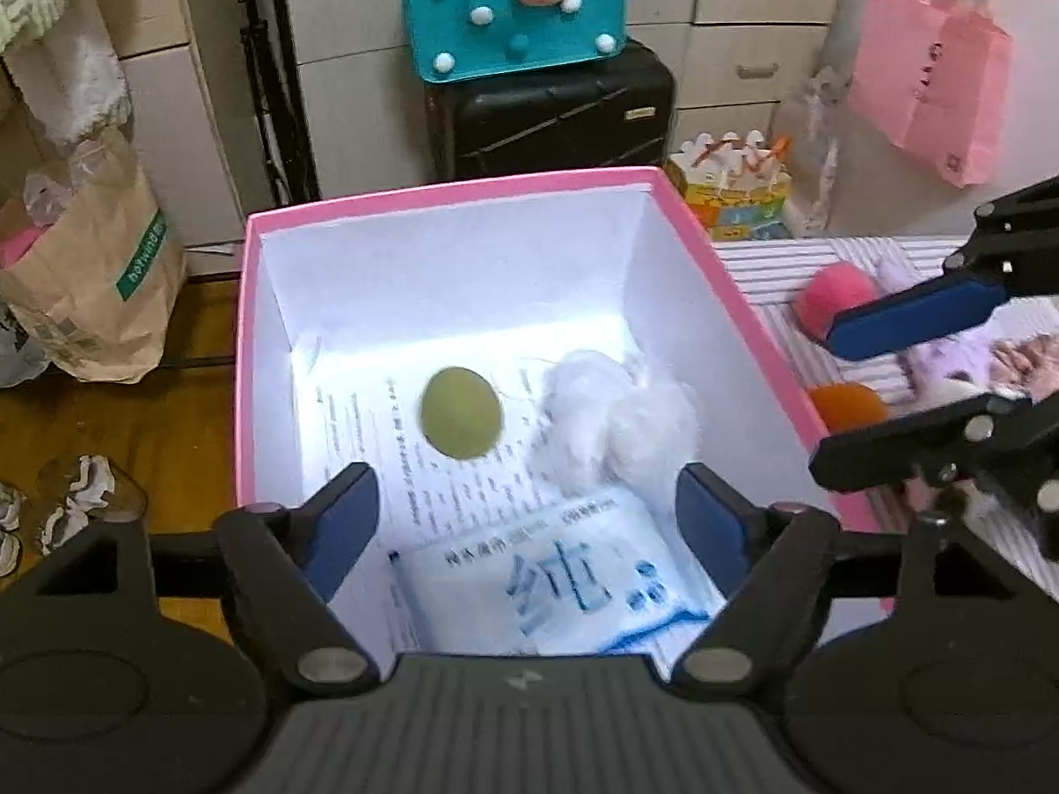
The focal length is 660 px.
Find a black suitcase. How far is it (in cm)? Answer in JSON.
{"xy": [588, 114], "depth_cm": 89.0}
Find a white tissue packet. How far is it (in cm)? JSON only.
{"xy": [579, 579], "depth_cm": 26.8}
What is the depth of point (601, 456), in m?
0.29
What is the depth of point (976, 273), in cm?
15.6
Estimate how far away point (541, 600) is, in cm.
26.1
